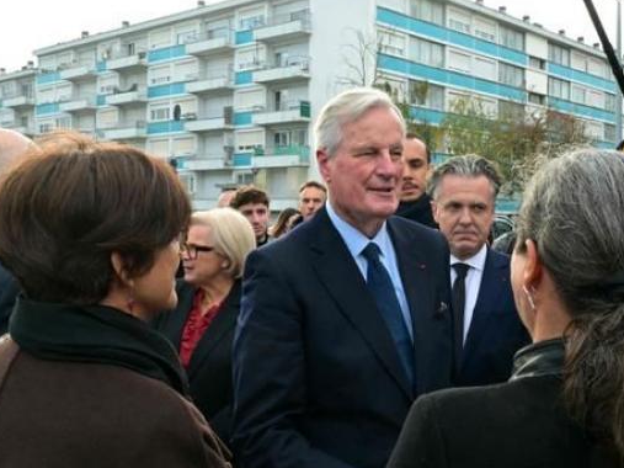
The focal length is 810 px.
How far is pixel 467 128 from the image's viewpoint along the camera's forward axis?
35.4 metres

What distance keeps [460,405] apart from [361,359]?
964mm

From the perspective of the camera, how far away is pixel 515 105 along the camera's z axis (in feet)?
172

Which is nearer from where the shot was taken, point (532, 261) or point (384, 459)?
point (532, 261)

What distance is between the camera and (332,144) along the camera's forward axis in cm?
267

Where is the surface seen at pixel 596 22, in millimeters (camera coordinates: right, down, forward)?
(878, -652, 2476)

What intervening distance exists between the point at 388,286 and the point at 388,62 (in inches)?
1866

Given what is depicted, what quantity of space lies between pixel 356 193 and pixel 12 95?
76.4 metres

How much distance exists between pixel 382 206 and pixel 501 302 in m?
1.00

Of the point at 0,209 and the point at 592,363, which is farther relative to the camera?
the point at 0,209

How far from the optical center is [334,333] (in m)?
2.37

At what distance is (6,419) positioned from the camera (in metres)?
1.46

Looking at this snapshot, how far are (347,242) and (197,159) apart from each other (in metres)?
54.1

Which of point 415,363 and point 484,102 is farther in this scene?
point 484,102

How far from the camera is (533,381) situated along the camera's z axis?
1412 millimetres

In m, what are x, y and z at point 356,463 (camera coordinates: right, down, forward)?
(0.13, 0.66, 2.33)

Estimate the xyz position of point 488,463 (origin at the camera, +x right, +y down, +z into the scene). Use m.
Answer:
(0.30, 0.39, 1.36)

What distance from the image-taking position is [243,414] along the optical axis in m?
2.35

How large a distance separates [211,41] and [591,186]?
183 ft

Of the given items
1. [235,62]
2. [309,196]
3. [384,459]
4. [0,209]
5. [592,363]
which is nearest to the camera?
[592,363]

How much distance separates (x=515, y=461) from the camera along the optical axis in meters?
1.36

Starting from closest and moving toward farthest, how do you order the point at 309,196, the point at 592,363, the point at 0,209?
the point at 592,363 → the point at 0,209 → the point at 309,196

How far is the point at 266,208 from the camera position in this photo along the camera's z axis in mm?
6675
